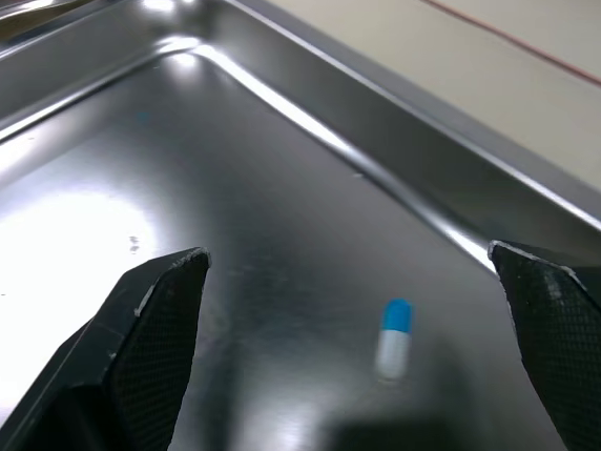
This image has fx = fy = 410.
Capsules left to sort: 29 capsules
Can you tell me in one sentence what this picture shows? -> A small blue and white capsule lies in a shiny metal tray, with two dark gripper fingers reaching in from the sides.
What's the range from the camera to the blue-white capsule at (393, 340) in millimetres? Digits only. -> 114
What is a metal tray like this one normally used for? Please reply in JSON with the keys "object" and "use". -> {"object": "metal tray", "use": "holding or carrying items"}
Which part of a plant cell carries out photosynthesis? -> The chloroplast
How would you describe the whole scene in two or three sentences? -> The view looks down into a smooth metal tray with raised edges and bright light reflecting off its surface. A single capsule-shaped object rests on the bottom, between two black textured gripper fingers. Beyond the tray's rim there is a pale surface with a thin reddish line across it.
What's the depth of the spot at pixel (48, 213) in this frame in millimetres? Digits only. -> 151
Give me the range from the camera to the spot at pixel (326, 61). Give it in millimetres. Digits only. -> 163
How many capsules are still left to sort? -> There are 29 capsules left to sort.
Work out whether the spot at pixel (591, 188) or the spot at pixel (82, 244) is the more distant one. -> spot at pixel (82, 244)
